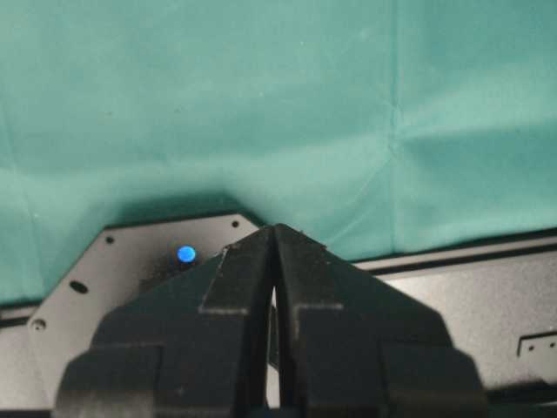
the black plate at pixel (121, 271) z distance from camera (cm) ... 35.5
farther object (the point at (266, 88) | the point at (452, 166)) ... point at (452, 166)
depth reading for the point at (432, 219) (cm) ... 41.1
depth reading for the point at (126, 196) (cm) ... 35.5
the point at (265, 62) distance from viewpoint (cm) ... 33.6
